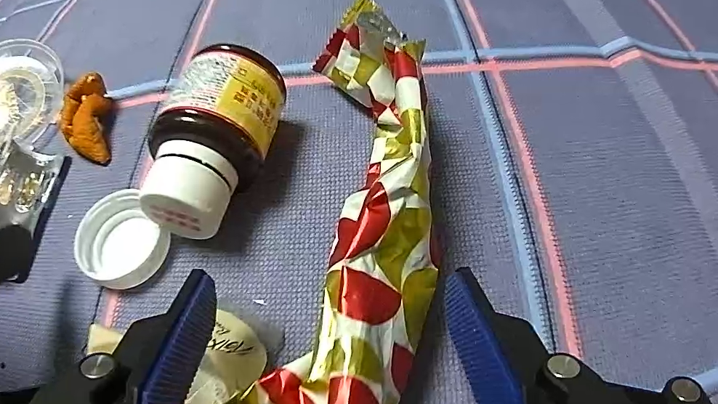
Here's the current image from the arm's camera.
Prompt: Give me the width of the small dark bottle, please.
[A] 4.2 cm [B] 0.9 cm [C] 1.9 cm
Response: [A]

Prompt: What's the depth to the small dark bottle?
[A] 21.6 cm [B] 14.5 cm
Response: [B]

